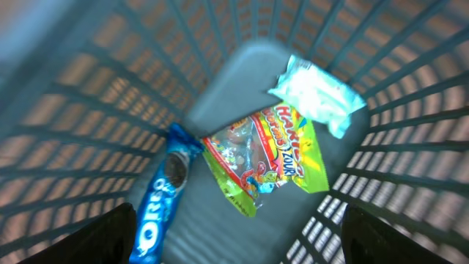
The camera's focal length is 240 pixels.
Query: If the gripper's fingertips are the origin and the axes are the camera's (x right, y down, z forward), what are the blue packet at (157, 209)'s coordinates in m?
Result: (-0.098, 0.063, 0.206)
